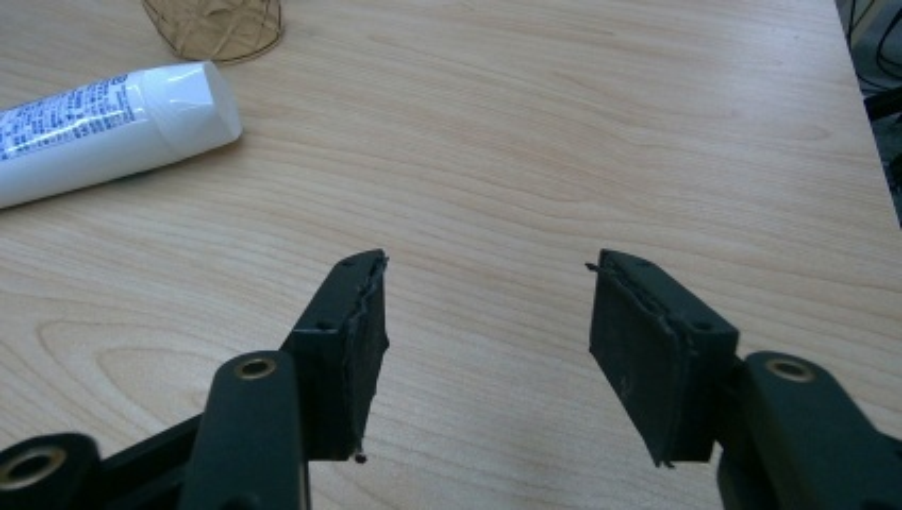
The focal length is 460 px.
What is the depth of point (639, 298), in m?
0.083
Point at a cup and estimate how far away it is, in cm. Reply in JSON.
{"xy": [220, 30], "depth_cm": 25.3}
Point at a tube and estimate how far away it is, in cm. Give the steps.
Pixel: (141, 120)
Opposite edges: (98, 81), (123, 175)
Apparent size = √((123 - 98)² + (175 - 81)²) = 97 px
Real size ≈ 3.8 cm
Distance from the camera = focal length · real size / apparent size = 460 · 3.8 / 97 = 18.0 cm
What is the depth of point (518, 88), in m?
0.252
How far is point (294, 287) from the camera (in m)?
0.173
